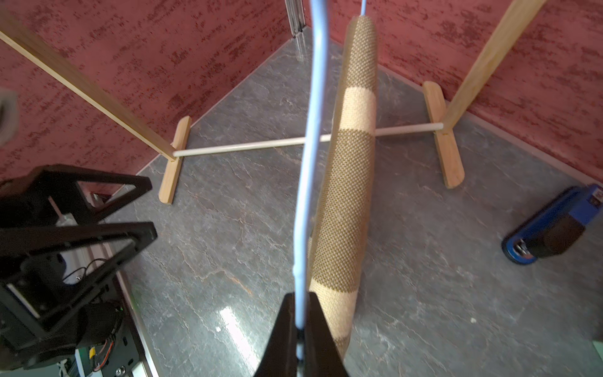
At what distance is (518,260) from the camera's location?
0.311 m

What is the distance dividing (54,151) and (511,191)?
2.900ft

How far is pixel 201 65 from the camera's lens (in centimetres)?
54.6

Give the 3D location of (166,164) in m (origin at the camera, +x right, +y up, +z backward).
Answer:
(-0.325, 0.050, -0.525)

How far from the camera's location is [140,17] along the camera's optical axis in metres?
0.416

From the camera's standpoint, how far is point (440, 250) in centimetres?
34.4

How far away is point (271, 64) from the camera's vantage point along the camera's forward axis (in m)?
0.588

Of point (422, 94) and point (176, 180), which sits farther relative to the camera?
point (176, 180)

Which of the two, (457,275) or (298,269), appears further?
(457,275)

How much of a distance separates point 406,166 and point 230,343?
42.8cm

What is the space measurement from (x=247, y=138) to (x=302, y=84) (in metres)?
0.192

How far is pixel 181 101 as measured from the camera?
0.564m

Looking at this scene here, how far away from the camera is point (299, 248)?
7.9cm

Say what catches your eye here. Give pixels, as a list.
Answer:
- hanger [310, 146]

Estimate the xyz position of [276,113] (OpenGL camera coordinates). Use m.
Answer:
(-0.051, 0.166, -0.520)

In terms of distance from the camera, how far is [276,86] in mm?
554

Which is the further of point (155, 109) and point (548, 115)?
point (155, 109)

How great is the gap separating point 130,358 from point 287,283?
11.79 inches
